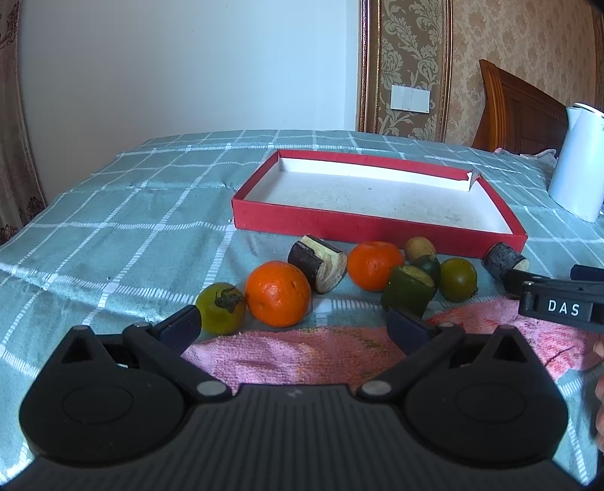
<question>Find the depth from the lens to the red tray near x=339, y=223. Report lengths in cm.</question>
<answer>Roughly 25.1 centimetres.</answer>
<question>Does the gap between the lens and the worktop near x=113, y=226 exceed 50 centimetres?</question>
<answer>No.</answer>
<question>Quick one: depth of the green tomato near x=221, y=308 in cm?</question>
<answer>It's roughly 15.9 centimetres from the lens.</answer>
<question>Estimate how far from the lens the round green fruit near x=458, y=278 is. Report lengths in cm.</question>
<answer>It's roughly 18.6 centimetres from the lens.</answer>
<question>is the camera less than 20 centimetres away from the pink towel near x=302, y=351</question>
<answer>Yes.</answer>
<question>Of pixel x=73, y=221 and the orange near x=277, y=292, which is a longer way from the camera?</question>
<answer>Pixel x=73, y=221 is deeper.</answer>
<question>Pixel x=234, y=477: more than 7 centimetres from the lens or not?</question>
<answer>No.</answer>
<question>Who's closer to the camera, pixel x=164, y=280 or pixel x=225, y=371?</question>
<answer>I'd say pixel x=225, y=371.</answer>
